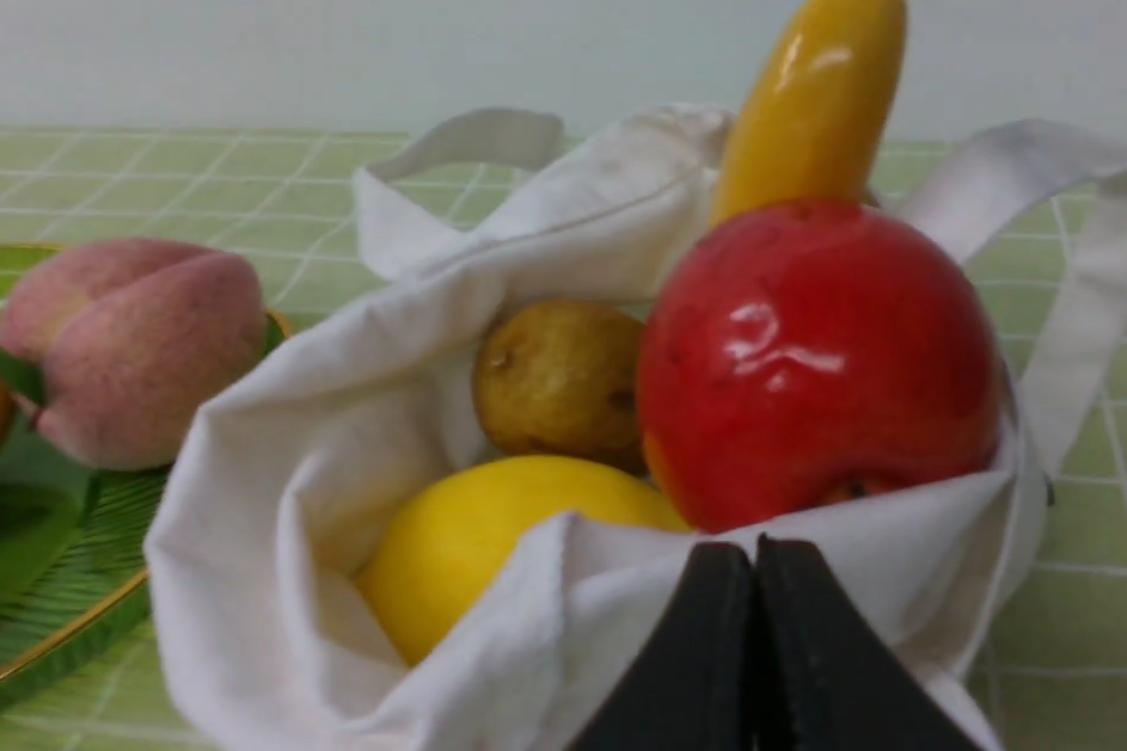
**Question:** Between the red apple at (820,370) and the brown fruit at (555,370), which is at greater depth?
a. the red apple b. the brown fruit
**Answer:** b. the brown fruit

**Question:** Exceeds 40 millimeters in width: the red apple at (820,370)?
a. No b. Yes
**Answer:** b. Yes

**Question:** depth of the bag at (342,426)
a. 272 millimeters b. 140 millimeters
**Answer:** a. 272 millimeters

